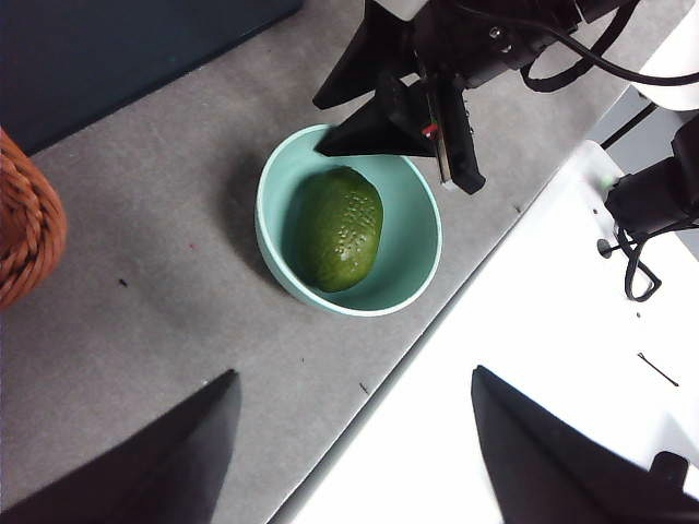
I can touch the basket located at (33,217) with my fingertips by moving 13.7 cm left, 1.5 cm up and 9.8 cm forward.
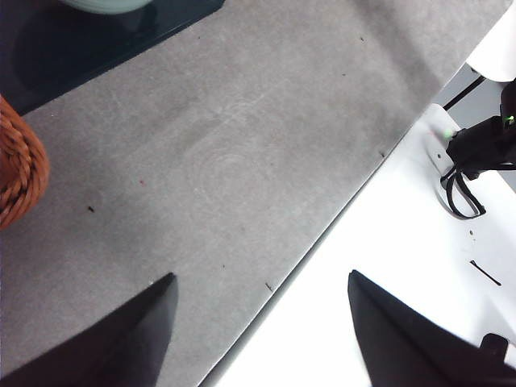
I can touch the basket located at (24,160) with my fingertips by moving 13.7 cm left, 1.5 cm up and 9.8 cm forward.
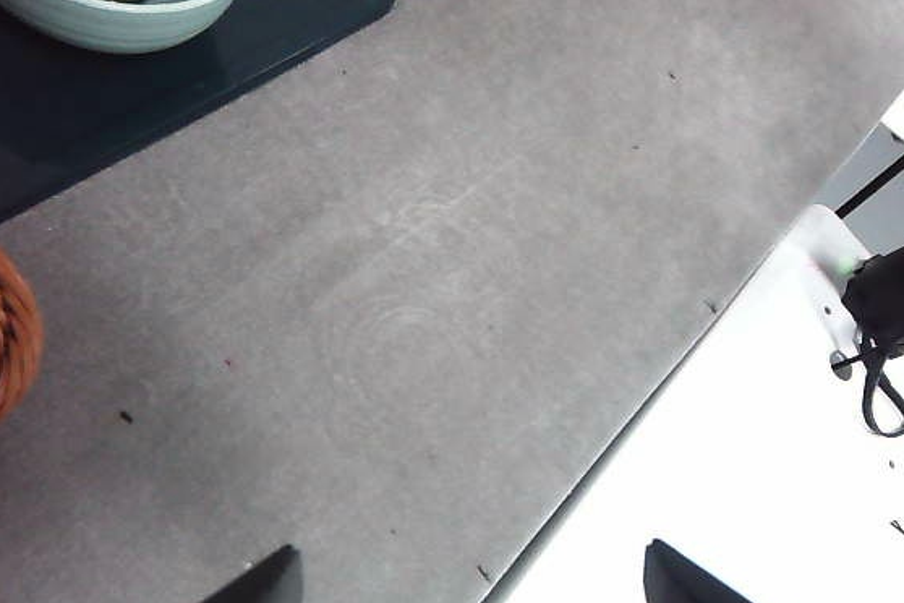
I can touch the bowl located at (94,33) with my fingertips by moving 15.0 cm left, 10.0 cm up and 21.4 cm forward.
